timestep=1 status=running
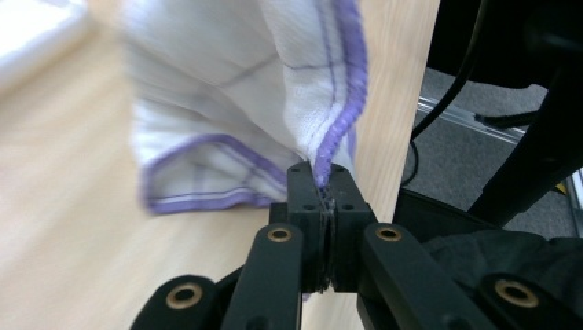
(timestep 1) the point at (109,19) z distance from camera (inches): 11.0
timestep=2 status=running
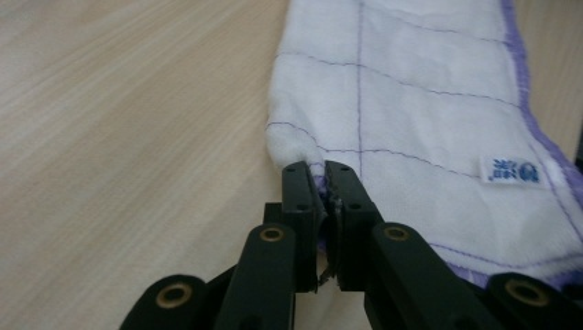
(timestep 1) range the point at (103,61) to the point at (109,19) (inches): 2.4
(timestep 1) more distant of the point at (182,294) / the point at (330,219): point at (330,219)
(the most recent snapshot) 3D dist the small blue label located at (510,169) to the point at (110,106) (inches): 6.7
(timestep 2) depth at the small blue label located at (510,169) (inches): 4.7
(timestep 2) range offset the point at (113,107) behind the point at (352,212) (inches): 2.3
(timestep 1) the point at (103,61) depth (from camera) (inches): 9.7
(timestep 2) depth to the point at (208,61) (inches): 5.8
